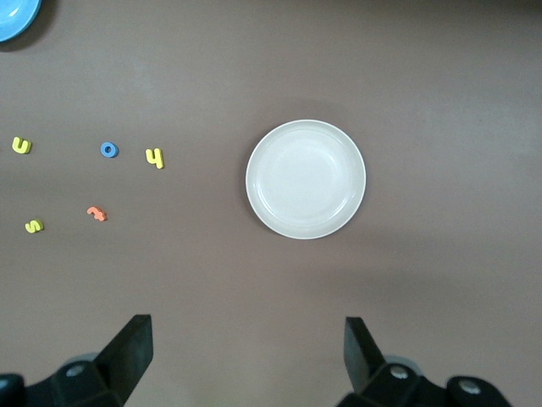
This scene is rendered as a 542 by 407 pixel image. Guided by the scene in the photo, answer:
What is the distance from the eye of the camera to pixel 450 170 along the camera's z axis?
1.850 ft

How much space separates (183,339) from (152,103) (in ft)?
1.42

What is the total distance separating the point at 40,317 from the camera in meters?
0.61

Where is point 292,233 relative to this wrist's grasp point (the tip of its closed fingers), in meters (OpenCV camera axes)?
(0.044, -0.010, 0.400)

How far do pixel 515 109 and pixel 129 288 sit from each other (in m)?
0.74

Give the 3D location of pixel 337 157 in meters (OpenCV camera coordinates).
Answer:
(0.108, -0.080, 0.551)

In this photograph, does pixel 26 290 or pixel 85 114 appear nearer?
pixel 85 114

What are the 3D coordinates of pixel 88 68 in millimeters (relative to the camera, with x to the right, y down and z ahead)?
(-302, -223, 531)

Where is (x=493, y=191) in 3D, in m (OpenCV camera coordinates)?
(0.387, -0.024, 0.571)

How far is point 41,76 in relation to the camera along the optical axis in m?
0.53

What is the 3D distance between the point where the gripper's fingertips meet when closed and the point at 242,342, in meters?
0.50

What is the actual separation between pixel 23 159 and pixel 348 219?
56.5 cm

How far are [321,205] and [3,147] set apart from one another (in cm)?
55.1

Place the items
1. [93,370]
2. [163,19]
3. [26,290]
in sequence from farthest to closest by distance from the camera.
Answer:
[26,290]
[163,19]
[93,370]

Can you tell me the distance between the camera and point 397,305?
60.6 cm

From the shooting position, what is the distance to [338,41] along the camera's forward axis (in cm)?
52.6

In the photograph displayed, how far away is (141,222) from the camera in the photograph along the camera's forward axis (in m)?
0.58

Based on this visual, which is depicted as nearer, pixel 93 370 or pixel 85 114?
pixel 93 370

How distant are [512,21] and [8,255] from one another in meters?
0.95

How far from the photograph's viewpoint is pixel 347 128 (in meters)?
0.55

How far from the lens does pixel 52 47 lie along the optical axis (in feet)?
1.73

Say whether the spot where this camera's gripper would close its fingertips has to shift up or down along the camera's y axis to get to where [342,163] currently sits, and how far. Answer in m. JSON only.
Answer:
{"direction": "up", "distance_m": 0.130}

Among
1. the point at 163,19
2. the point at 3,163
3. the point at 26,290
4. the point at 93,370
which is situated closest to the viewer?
the point at 93,370

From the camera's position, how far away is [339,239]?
1.920 ft

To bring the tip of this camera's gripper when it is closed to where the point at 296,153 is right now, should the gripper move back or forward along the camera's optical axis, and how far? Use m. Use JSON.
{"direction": "forward", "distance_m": 0.390}

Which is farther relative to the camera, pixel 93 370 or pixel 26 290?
pixel 26 290

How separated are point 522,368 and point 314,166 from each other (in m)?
0.56
